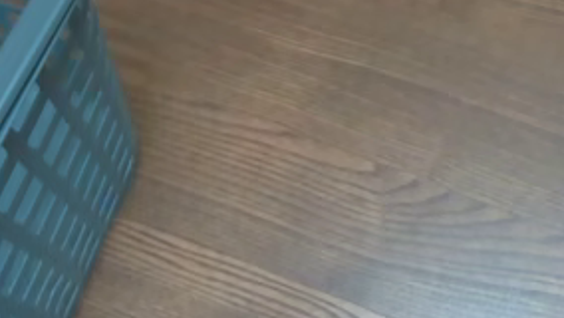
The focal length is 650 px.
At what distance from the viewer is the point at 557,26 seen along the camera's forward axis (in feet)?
2.001

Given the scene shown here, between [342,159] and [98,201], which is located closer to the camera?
[98,201]

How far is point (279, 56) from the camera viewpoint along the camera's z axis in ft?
1.998

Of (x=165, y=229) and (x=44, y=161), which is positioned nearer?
(x=44, y=161)

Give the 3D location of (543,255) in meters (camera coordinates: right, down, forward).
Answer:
(0.225, 0.083, 0.526)

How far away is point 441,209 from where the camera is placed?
0.547 metres

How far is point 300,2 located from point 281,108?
0.112m

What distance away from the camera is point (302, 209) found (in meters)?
0.553

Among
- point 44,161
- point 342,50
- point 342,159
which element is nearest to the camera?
point 44,161

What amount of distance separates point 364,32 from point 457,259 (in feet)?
0.761

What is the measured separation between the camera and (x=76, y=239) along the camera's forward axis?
1.500 ft

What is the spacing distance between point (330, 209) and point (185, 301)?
0.139 m

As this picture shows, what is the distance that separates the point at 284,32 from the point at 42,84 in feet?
1.023

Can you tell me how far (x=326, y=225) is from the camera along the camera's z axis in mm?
547

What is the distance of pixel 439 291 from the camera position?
521mm

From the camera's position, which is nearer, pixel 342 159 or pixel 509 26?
pixel 342 159

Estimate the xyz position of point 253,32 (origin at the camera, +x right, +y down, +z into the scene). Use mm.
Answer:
(-24, -116, 619)

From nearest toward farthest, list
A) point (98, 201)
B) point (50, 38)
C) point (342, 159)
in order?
point (50, 38)
point (98, 201)
point (342, 159)

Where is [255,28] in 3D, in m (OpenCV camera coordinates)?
(-0.022, -0.120, 0.621)

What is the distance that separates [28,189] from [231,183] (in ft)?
0.727

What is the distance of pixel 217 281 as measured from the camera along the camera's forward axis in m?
0.535

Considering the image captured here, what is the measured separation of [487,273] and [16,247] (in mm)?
353

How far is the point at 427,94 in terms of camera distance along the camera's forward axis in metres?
0.588
